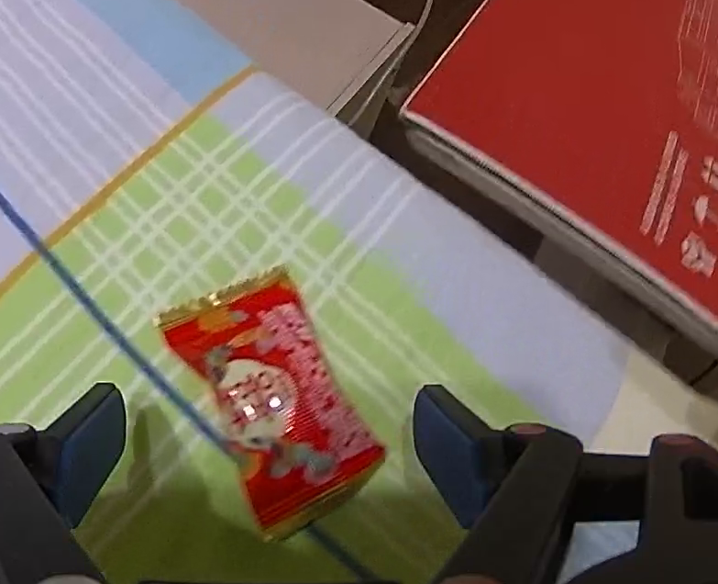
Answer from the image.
How far is point column 14, row 528 from where the picture was taken? Roughly is fine. Tell me briefly.
Estimated at 69 millimetres.
Depth check: is point column 657, row 488 in front of point column 653, row 180 from the camera's point of view?
yep
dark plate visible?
nope
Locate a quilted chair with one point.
I can't find the quilted chair in this picture.
is there a red snack packet here
yep
